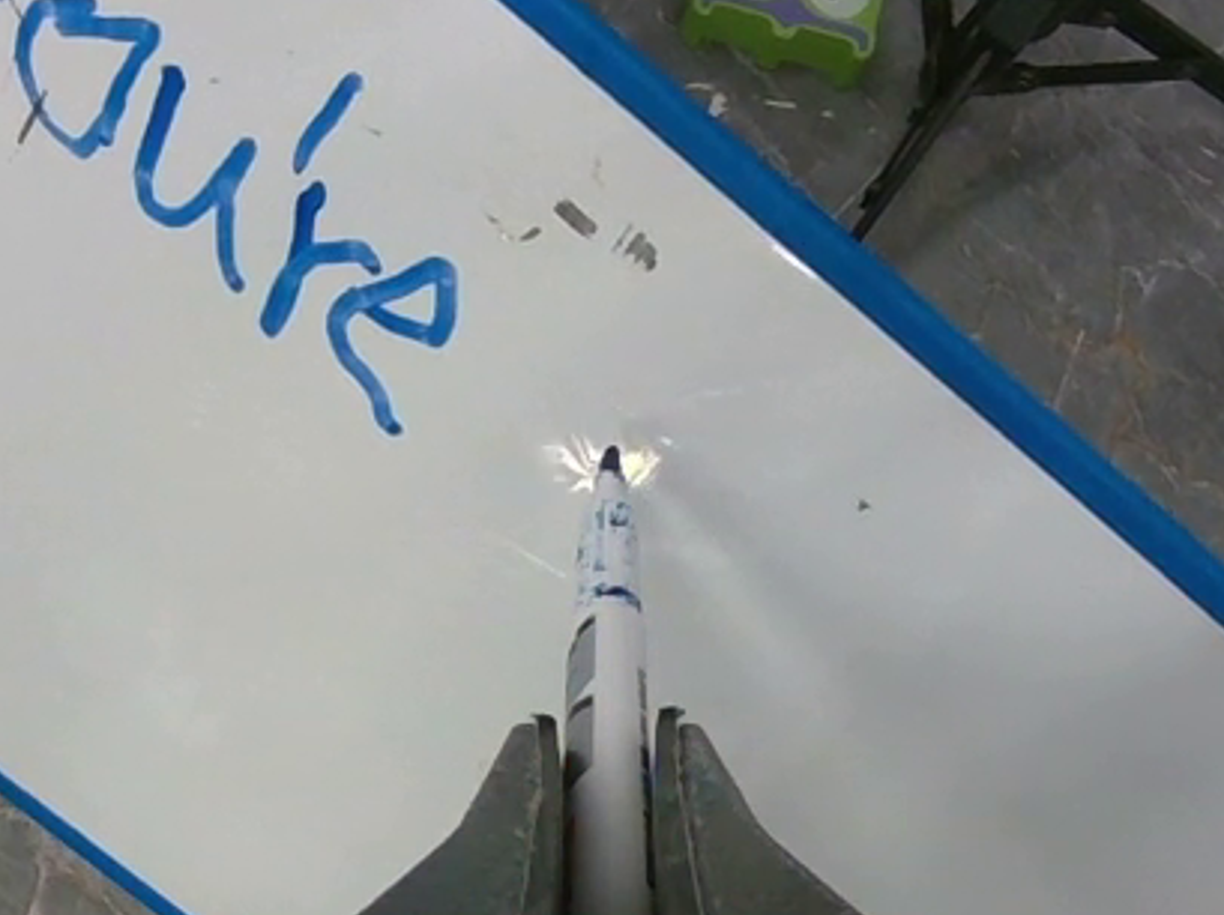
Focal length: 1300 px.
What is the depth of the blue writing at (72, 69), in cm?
20.1
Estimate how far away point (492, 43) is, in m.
0.172
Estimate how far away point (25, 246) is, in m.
0.211
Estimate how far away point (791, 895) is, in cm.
9.3
